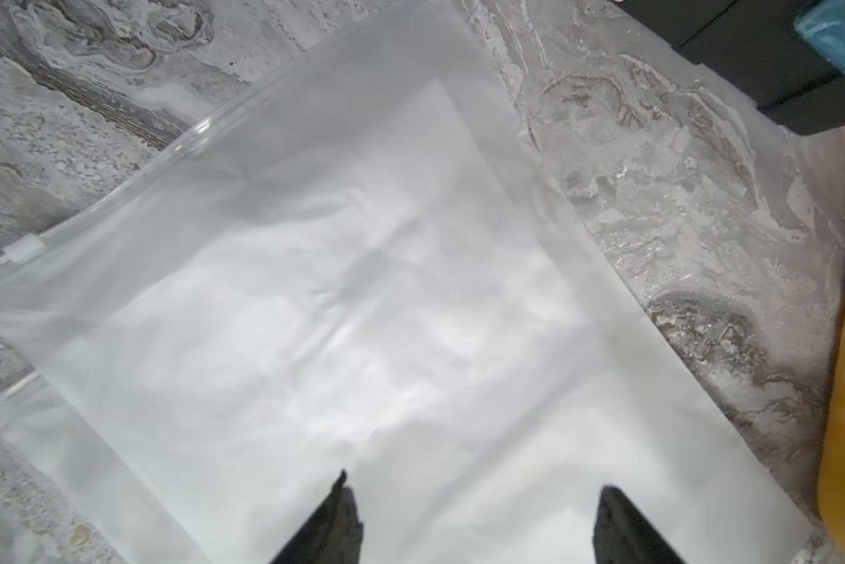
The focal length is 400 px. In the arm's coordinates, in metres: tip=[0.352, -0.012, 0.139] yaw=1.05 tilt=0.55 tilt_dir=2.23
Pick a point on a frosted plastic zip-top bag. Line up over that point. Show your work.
Frosted plastic zip-top bag: pixel (347, 286)
Spot straight below the gripper: (426, 394)
Gap right in the picture ≈ -0.040 m
Gap up in the picture ≈ 0.053 m
Picture right, in the arm's axes = (cos(yaw), sin(yaw)) = (cos(1.05), sin(1.05)) = (0.498, 0.867)
Picture up, in the arm's axes = (-sin(yaw), cos(yaw)) = (-0.867, 0.498)
Move = gap right × picture right + gap up × picture up = -0.040 × (0.498, 0.867) + 0.053 × (-0.867, 0.498) = (-0.066, -0.008) m
Target = tip + move = (0.352, -0.012) + (-0.066, -0.008) = (0.286, -0.020) m
Distance to move = √((-0.066)² + (-0.008)²) = 0.066 m
Lined up to begin with (within 0.02 m)? 0.066 ≥ 0.02, so no
